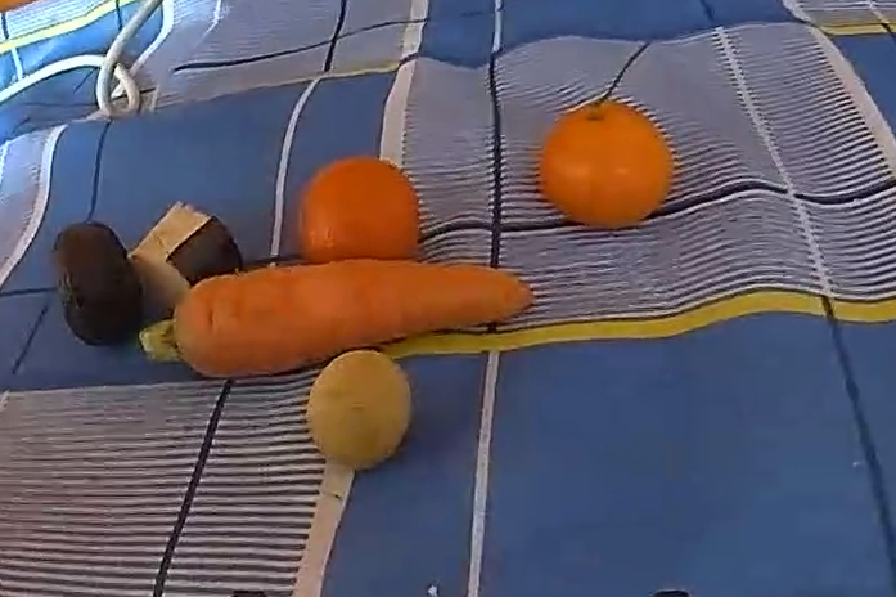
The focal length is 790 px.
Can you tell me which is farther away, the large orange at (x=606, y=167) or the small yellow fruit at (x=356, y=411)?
the large orange
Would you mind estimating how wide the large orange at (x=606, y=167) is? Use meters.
roughly 0.038 m
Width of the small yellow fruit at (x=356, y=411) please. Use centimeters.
roughly 2.6 cm
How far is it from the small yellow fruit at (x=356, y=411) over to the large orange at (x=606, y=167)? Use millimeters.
roughly 98 mm
